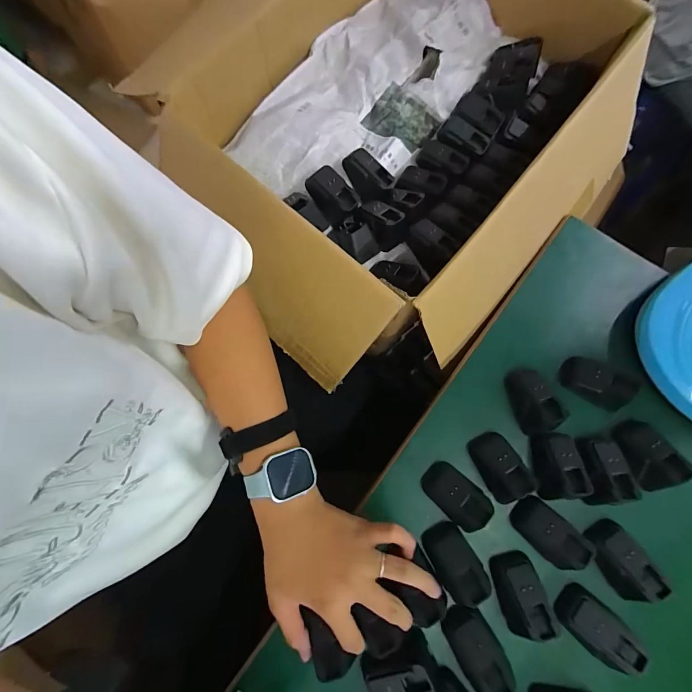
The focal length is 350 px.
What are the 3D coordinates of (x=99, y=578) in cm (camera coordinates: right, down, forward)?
(-24.9, 23.5, 35.2)

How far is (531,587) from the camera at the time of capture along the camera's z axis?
0.337 meters

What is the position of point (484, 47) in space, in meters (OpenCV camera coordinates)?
(0.218, -0.470, 0.550)

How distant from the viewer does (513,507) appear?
382 mm

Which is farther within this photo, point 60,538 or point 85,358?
point 60,538

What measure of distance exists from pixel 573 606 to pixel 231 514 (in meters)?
0.414

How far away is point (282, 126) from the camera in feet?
1.588

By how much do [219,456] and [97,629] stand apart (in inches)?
8.02

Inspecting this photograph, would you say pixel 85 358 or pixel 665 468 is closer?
pixel 85 358

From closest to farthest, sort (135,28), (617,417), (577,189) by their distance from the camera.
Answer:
(617,417) < (577,189) < (135,28)

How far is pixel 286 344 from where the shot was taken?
0.469 metres

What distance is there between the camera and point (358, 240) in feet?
1.363

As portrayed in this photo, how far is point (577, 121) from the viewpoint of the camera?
398 millimetres

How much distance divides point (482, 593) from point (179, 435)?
321 millimetres

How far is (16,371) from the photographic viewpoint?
15.6 centimetres

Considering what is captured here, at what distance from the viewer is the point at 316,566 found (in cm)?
30.4

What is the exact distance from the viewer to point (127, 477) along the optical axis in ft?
0.899

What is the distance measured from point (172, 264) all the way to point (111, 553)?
28.8 centimetres

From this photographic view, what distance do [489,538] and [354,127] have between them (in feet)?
1.854

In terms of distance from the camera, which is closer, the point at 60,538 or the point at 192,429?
the point at 60,538

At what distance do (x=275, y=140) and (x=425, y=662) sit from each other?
2.026 feet

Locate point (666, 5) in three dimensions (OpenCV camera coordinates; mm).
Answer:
(711, -756, 774)

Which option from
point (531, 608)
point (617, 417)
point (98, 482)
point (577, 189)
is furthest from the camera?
point (577, 189)
